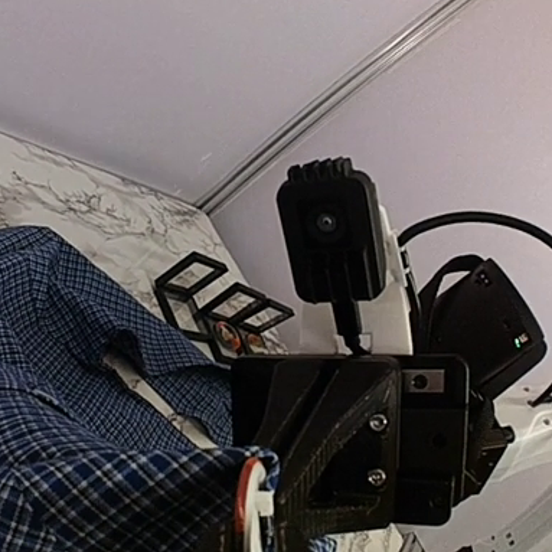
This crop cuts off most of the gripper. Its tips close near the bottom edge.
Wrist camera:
1. With respect to the gripper, is the garment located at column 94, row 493 located on the left or on the right?
Left
2. Project the fingertip-to-garment vector onto the approach axis: how long is it?
1.5cm
